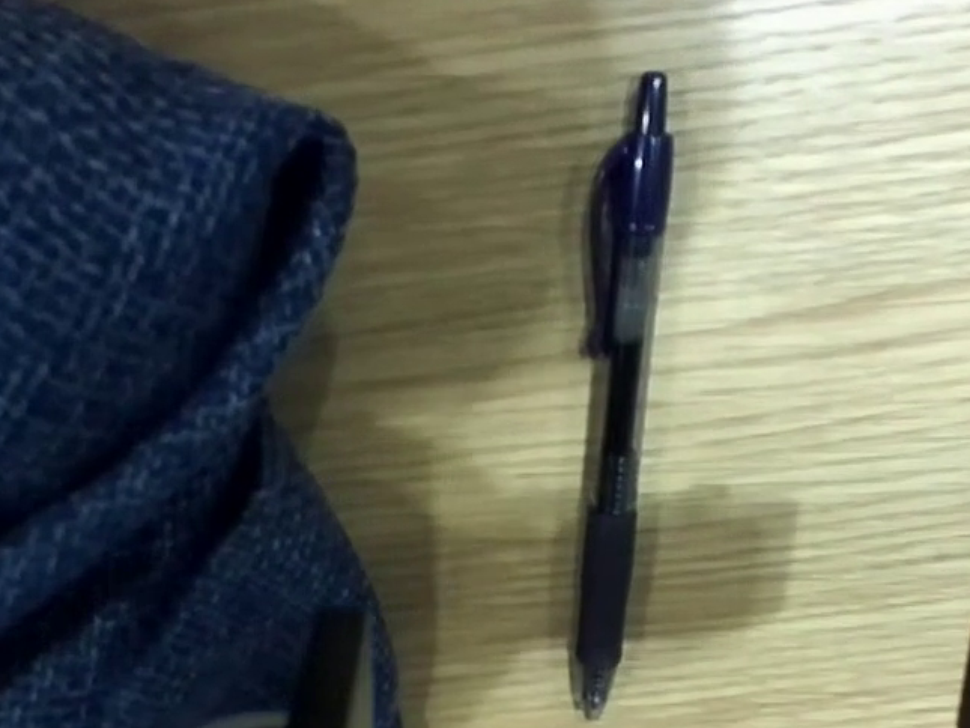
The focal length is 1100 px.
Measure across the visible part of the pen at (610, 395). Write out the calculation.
Actual size ≈ 14.2 cm
Edge pixels: (580, 711), (642, 76)
Size in the image = √((642 - 580)² + (711 - 76)²) = 638 px
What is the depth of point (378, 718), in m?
0.23
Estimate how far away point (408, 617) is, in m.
0.26
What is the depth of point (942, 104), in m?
0.21
